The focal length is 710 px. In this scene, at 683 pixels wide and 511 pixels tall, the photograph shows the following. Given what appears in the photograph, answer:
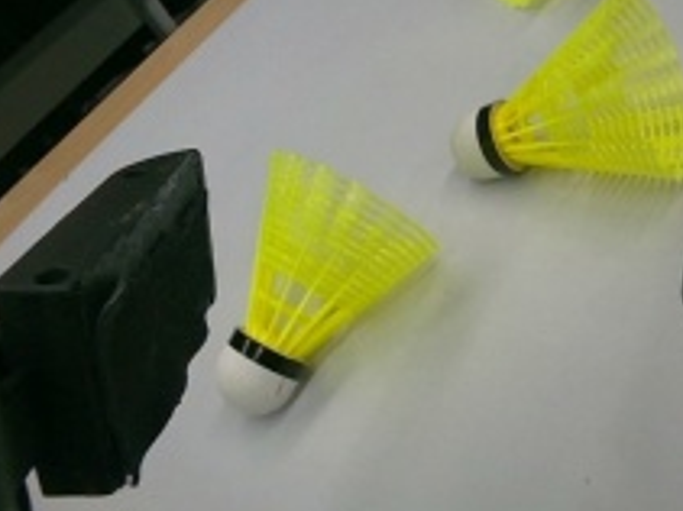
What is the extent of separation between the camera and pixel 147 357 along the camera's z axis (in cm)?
8.8

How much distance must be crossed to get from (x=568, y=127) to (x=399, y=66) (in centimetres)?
14.3

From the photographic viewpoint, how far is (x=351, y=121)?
1.101 ft

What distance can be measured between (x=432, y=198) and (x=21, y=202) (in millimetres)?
317

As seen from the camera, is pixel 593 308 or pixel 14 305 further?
pixel 593 308

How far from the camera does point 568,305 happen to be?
21.3cm

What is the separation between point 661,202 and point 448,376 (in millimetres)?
90

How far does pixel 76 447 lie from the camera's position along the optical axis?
0.082m

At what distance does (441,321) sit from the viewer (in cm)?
23.1

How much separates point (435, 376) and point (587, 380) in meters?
0.047

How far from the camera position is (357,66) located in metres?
0.368

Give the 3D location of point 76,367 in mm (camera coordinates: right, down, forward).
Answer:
(-28, 12, 78)

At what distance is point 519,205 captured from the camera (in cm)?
24.9

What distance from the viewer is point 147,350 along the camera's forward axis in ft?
0.289

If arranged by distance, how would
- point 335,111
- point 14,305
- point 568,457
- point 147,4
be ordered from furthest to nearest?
point 147,4
point 335,111
point 568,457
point 14,305

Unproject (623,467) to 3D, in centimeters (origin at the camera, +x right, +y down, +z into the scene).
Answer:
(7.2, 5.4, 17.5)

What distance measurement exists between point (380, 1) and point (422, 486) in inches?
11.75

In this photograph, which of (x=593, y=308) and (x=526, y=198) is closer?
(x=593, y=308)

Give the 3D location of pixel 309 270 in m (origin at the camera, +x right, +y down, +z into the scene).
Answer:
(-0.010, 0.004, 0.226)

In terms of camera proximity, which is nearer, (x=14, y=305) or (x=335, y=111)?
(x=14, y=305)

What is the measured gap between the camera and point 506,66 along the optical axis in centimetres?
30.8

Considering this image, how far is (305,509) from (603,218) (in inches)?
5.19

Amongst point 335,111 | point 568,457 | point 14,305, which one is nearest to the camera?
point 14,305
